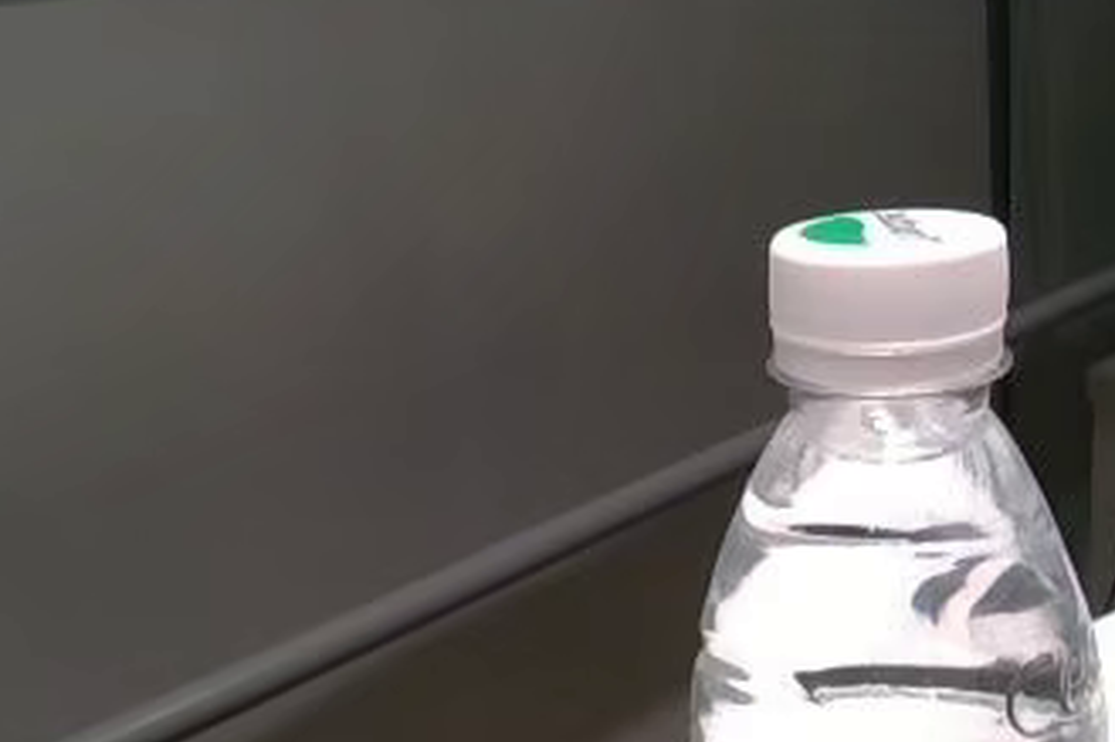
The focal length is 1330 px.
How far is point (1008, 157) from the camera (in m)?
1.273
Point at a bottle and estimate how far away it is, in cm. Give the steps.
Position in the image: (899, 662)
Edge pixels: (696, 675), (1096, 675)
Apparent size = 1096 - 696 = 400 px
Physical size ≈ 5.7 cm
Depth = focal length × physical size / apparent size = 1330 × 5.7 / 400 = 19.0 cm
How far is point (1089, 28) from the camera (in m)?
1.319
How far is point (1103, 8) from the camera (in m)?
1.324
